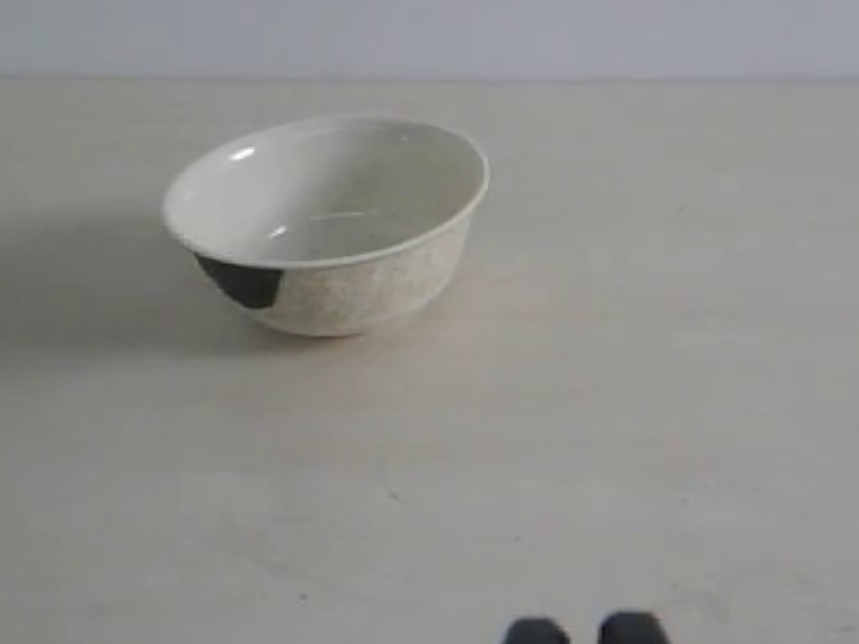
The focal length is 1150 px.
Looking through the camera, the white bowl at (327, 222) is about 50 centimetres away.
The true width of the white bowl at (327, 222) is 11 centimetres.
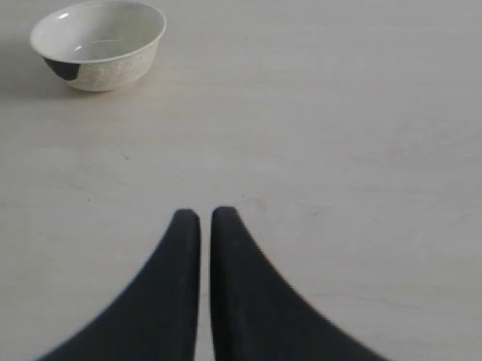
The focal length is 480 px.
Looking through the camera, the white bowl at (98, 44) is about 50 centimetres away.
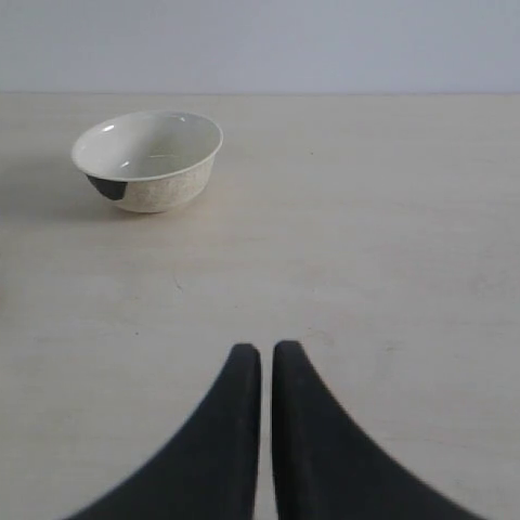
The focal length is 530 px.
Looking through the camera, the small cream-white bowl at (147, 161) is about 50 centimetres away.
